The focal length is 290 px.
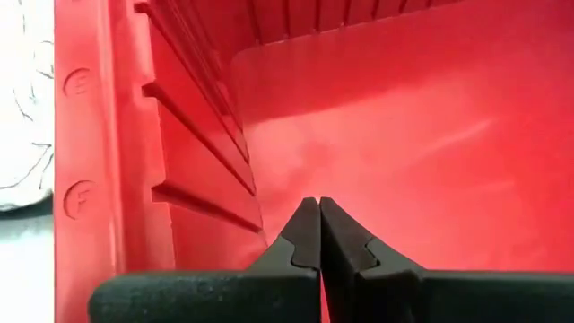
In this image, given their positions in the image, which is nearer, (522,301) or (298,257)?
(522,301)

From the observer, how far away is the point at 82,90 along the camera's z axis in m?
0.086

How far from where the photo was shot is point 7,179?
0.649 feet

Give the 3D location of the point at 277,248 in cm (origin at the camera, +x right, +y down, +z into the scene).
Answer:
(-0.3, 2.0, 6.6)

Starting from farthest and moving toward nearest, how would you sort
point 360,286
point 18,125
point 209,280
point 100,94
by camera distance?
point 18,125 → point 100,94 → point 360,286 → point 209,280

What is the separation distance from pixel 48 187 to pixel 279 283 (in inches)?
9.24

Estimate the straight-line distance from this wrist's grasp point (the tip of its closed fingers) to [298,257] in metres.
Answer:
0.048

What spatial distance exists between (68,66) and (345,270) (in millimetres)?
101

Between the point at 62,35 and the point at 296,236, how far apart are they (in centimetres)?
9.9

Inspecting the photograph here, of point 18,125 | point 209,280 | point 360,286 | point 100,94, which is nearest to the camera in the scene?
point 209,280

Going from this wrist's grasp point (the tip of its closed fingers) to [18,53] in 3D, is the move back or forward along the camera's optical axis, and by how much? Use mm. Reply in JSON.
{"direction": "forward", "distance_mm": 124}

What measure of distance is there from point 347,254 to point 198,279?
40mm

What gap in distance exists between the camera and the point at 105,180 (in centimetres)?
7.6

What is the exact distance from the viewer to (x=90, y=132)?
81 millimetres

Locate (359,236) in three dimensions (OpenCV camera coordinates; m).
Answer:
(0.017, 0.018, 0.073)

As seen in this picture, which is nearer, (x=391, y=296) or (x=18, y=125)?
(x=391, y=296)

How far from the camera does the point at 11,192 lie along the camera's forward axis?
0.648ft

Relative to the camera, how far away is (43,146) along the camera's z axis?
8.02 inches

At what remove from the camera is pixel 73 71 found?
0.089 meters

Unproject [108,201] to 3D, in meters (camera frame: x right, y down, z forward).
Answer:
(-0.047, 0.010, 0.074)

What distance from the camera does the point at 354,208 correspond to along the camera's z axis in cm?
22.2

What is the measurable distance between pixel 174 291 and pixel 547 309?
0.045m

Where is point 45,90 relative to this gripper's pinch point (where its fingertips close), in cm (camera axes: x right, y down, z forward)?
(-19.9, -7.4, 11.1)

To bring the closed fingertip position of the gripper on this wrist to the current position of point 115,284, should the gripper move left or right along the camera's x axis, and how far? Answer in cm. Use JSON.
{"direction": "left", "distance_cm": 3.1}

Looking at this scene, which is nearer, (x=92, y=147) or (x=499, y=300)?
(x=499, y=300)

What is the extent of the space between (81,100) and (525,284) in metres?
0.108

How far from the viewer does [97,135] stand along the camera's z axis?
81mm
